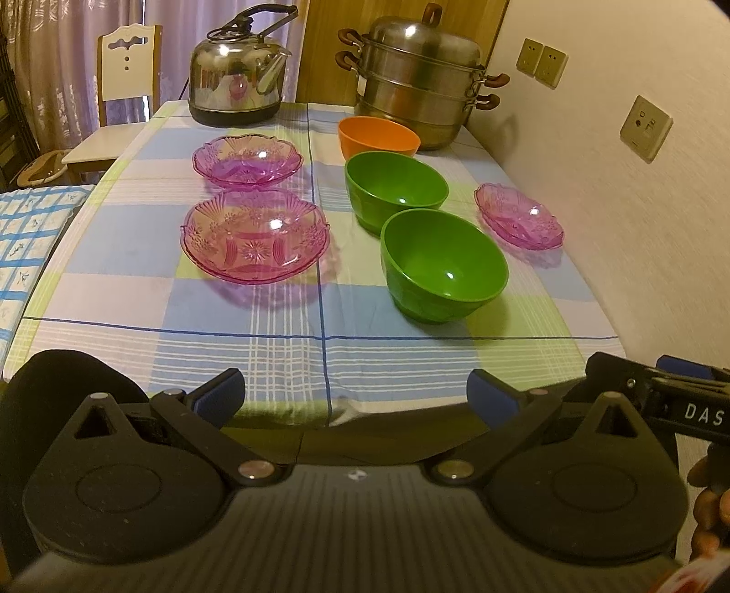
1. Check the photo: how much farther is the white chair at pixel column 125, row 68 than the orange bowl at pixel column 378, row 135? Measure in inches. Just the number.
19.5
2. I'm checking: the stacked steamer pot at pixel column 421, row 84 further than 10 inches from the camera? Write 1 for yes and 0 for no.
1
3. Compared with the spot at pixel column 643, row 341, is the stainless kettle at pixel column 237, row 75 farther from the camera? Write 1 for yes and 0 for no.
1
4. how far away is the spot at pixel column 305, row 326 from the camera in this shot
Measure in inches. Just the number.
14.1
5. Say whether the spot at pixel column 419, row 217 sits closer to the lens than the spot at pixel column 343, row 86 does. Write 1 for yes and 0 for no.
1
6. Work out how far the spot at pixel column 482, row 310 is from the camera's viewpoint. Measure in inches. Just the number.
16.4
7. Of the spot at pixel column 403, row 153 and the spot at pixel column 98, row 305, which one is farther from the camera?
spot at pixel column 403, row 153
